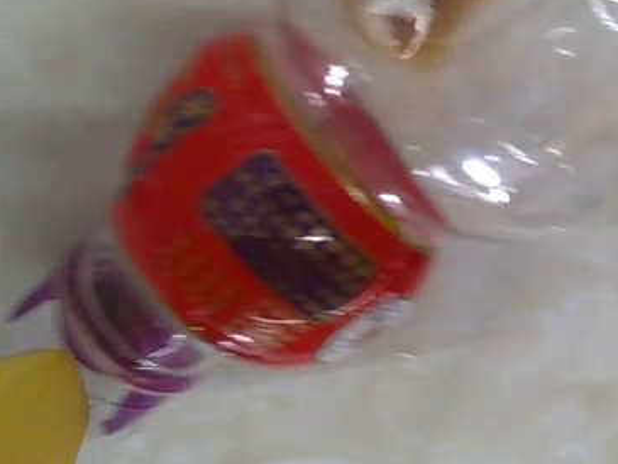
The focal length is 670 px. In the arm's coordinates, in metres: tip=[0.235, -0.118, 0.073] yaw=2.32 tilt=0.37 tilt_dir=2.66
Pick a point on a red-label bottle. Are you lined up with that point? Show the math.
Red-label bottle: at (266, 224)
Where the gripper would land: (302, 213)
Error right in the image ≈ -0.015 m
Error up in the image ≈ 0.021 m
Image right, in the arm's axes = (cos(yaw), sin(yaw)) = (cos(2.32), sin(2.32)) = (-0.681, 0.732)
Image up, in the arm's axes = (-sin(yaw), cos(yaw)) = (-0.732, -0.681)
Move = error right * image right + error up * image up = -0.015 * (-0.681, 0.732) + 0.021 * (-0.732, -0.681) = (-0.005, -0.025) m
New position = tip + move = (0.235, -0.118) + (-0.005, -0.025) = (0.230, -0.143) m
Length of the move = sqrt((-0.005)^2 + (-0.025)^2) = 0.025 m
Lined up (within 0.02 m)? 0.025 >= 0.02, so no
